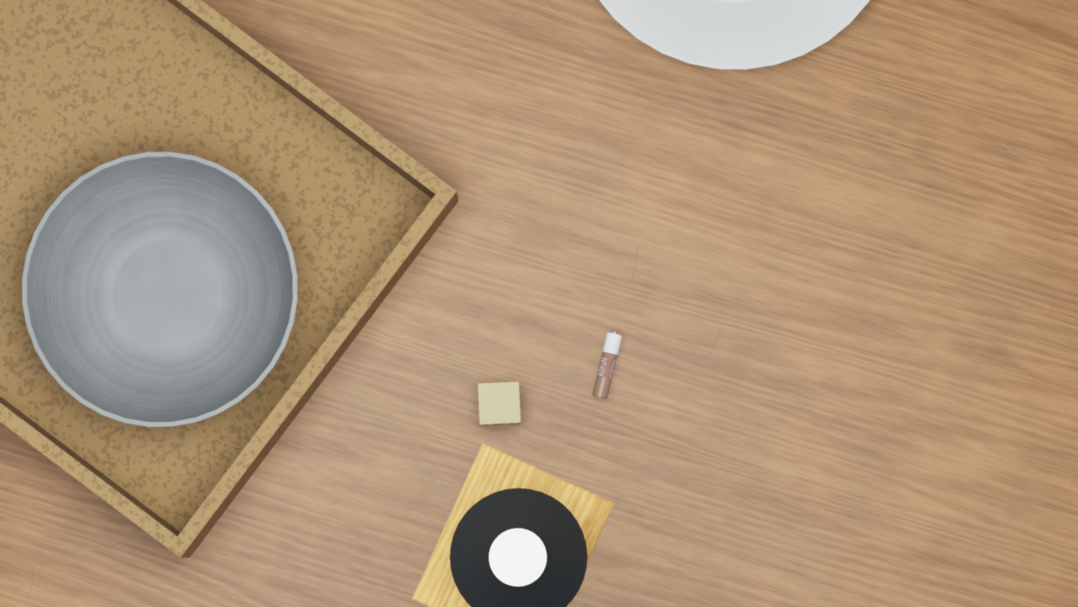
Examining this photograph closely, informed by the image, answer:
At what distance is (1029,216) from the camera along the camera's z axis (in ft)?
9.01

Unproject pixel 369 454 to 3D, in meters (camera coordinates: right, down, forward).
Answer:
(-0.114, 0.101, 2.737)

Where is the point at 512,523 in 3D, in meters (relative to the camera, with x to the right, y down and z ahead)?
(-0.014, 0.119, 2.198)

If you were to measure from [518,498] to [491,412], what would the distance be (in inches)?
18.96

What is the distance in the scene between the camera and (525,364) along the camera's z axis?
2.74m

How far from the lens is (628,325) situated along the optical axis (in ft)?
9.00

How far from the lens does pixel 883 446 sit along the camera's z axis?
273.8cm

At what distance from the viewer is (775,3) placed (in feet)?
9.02

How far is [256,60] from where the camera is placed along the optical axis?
267.9cm

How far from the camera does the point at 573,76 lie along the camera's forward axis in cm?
275.2

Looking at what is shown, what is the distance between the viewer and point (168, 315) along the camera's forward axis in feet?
8.97

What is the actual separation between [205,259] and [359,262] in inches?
4.09

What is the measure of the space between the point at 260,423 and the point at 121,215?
6.60 inches
